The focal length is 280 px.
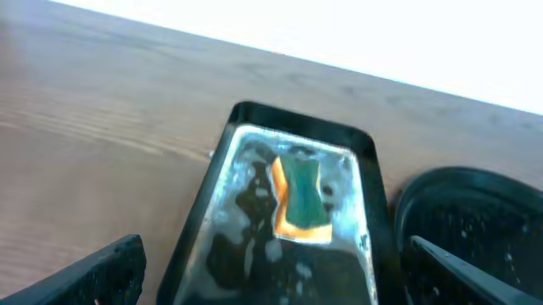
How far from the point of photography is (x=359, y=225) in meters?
0.300

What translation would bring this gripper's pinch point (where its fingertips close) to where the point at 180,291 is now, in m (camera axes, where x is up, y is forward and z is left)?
(-0.076, 0.123, 0.073)

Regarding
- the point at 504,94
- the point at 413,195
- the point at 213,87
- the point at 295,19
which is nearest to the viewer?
the point at 413,195

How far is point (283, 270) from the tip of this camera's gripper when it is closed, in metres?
0.169

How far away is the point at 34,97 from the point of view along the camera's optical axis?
1.095 feet

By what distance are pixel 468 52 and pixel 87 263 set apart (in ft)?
2.314

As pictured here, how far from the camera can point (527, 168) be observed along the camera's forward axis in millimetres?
466

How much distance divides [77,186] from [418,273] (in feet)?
0.967

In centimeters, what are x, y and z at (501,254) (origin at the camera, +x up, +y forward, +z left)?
(-11.6, 31.2, -26.1)

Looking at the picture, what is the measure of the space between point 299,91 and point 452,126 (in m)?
0.299

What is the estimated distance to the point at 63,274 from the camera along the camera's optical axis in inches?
2.55

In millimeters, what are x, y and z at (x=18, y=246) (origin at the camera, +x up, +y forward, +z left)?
(-74, 217, 203)

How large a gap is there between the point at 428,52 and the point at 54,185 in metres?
0.652

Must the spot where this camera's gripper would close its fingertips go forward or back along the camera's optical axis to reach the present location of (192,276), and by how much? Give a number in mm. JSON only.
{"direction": "forward", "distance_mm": 132}

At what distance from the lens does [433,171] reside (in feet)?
1.203

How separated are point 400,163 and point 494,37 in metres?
0.380

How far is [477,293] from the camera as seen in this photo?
6.3cm

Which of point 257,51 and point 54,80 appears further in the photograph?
point 257,51

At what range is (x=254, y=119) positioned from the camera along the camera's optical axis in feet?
1.206

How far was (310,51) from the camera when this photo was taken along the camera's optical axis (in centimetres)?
56.7

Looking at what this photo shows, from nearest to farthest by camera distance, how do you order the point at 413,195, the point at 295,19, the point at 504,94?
the point at 413,195
the point at 295,19
the point at 504,94

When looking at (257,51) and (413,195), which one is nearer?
(413,195)

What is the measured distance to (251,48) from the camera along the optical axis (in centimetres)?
55.8

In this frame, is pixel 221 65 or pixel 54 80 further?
pixel 221 65

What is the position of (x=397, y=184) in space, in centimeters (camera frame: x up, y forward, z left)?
(-4.1, 36.7, -16.5)

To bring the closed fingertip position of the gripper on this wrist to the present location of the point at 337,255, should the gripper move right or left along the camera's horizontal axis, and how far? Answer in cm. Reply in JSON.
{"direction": "right", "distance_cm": 6.3}

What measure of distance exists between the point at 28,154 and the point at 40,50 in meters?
0.220
